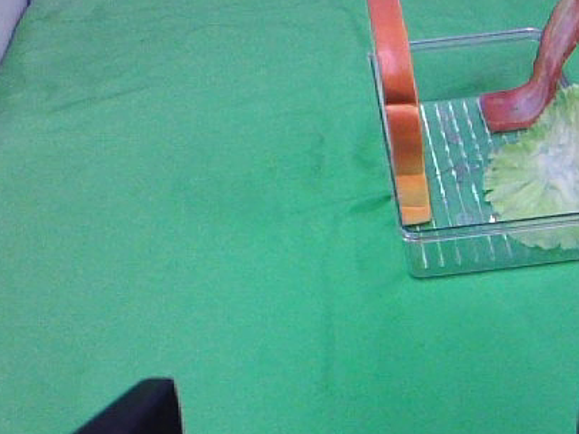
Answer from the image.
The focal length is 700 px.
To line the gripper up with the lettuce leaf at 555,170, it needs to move 12.5 centimetres right.
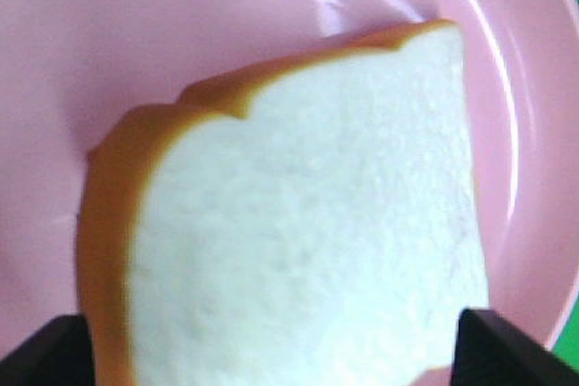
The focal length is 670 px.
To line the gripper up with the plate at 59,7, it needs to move 5.5 centimetres left.
